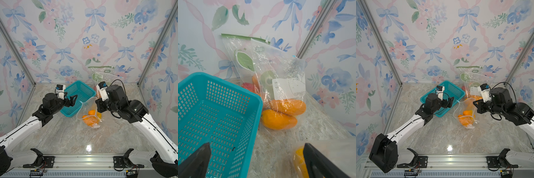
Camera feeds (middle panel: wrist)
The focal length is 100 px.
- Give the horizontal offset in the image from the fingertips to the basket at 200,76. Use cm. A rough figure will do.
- Left: 20 centimeters.
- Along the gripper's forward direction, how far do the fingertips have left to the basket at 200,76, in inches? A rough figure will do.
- 11 inches.
